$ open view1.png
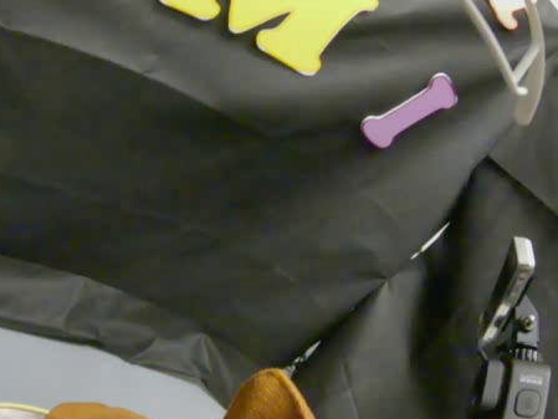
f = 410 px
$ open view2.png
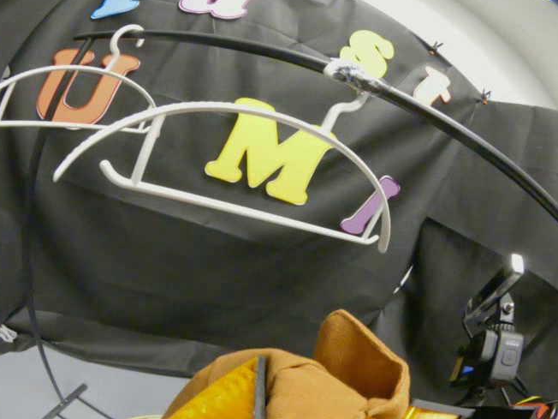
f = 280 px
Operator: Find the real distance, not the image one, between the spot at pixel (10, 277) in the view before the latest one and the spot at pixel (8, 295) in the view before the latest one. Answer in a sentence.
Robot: I'd say 5.5 centimetres.
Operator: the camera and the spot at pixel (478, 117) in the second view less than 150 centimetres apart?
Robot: yes
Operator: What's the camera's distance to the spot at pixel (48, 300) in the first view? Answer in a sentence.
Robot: It's roughly 83.1 centimetres from the lens.
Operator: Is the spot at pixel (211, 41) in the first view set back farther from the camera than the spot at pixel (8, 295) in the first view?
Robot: no
